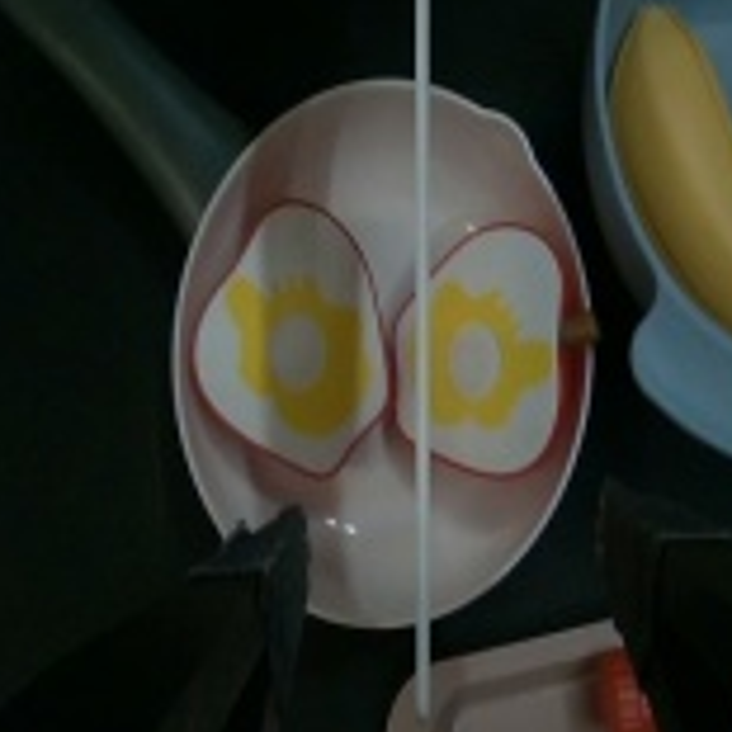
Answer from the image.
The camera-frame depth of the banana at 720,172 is 19.6cm.
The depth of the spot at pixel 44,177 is 24.0cm.
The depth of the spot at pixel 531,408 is 21.3cm.
